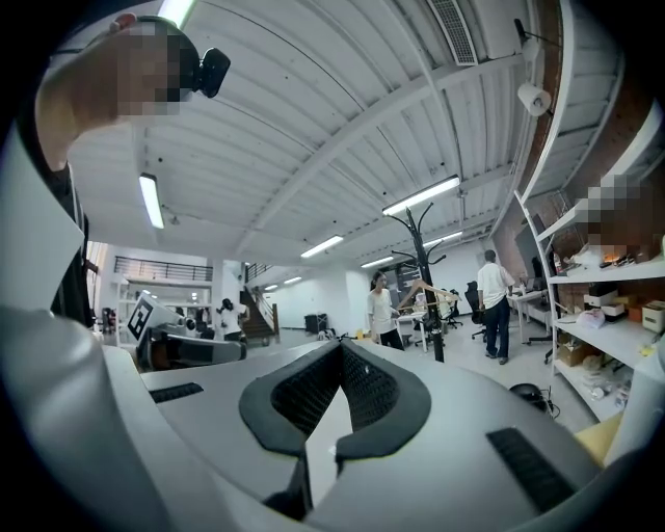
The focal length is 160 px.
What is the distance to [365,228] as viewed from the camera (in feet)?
11.574

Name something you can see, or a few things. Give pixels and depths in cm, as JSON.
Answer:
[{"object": "rack", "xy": [433, 311], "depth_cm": 76.7}]

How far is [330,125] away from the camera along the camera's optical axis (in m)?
1.289

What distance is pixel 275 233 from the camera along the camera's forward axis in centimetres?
334.9

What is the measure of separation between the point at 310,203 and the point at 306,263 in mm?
2660

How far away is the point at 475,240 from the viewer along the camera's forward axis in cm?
432.8

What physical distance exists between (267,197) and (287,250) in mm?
2249

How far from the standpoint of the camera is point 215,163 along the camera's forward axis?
1.414 metres

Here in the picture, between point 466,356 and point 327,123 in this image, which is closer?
point 327,123

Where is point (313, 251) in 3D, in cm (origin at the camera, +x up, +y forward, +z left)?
(26.7, 344.8, 54.4)

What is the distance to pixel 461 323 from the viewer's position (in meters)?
3.671

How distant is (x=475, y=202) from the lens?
2.798 metres

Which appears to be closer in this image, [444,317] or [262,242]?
[444,317]

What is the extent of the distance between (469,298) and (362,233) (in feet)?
8.994

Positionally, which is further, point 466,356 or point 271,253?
point 271,253

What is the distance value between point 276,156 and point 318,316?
4708 millimetres

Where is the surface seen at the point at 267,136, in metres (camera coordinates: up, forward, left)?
(1.325, 1.290, 0.730)

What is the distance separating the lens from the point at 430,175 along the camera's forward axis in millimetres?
2056
